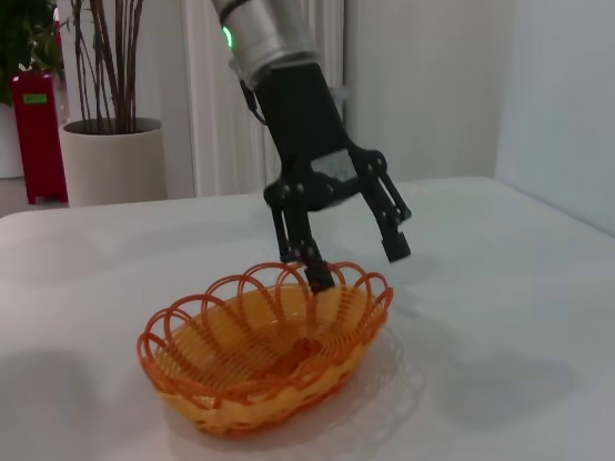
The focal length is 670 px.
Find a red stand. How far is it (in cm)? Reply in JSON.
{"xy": [34, 133], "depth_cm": 274.0}
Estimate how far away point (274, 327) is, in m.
0.464
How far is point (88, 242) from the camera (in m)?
0.653
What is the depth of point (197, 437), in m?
0.369
